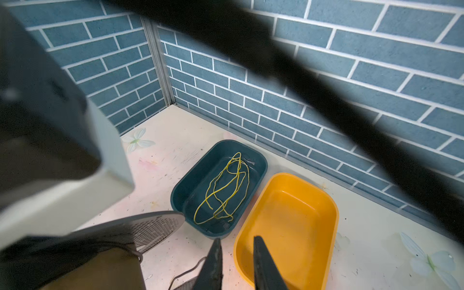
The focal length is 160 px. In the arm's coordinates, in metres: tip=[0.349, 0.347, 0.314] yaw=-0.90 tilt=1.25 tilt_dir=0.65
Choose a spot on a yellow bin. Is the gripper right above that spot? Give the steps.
Yellow bin: at (336, 215)
Where the gripper would land: below the picture
Gap right in the picture: about 0.232 m
Gap up in the picture: about 0.124 m
Picture right, in the arm's axes = (cos(yaw), sin(yaw)) = (cos(-0.90), sin(-0.90)) = (0.622, -0.783)
Picture up, in the arm's axes = (-sin(yaw), cos(yaw)) = (0.783, 0.622)
Move = gap right * picture right + gap up * picture up = 0.232 * (0.622, -0.783) + 0.124 * (0.783, 0.622) = (0.241, -0.105) m
Target = tip + move = (0.349, 0.347) + (0.241, -0.105) = (0.590, 0.242) m
Length of the move = sqrt(0.241^2 + (-0.105)^2) = 0.263 m
Lined up (within 0.02 m)? 0.263 >= 0.02, so no
